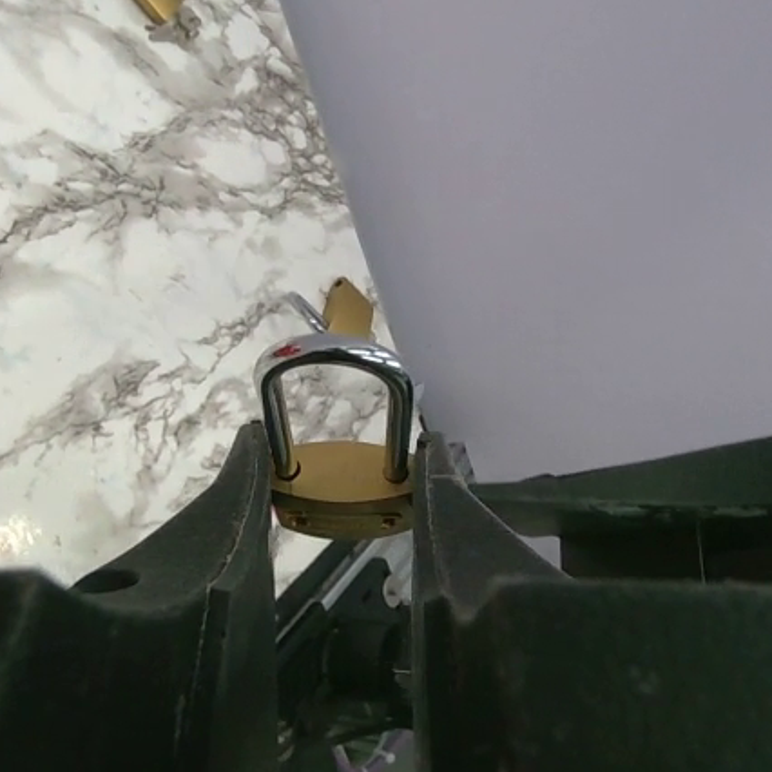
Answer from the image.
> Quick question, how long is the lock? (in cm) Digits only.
4.3
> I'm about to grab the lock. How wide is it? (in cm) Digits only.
2.8
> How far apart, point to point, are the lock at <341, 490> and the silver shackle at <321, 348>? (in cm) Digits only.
2.9
